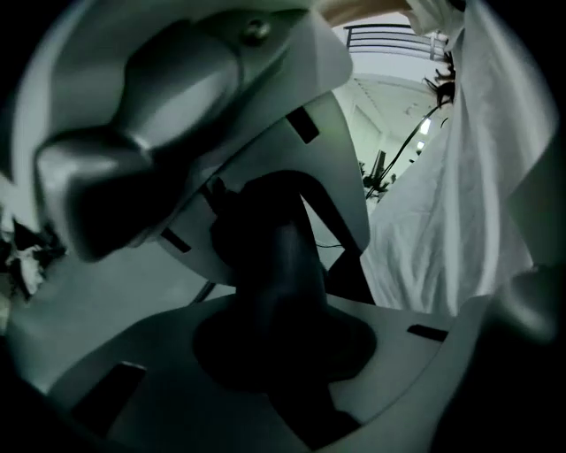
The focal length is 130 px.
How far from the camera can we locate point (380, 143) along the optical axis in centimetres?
391.6

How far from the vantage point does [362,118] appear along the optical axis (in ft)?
8.834
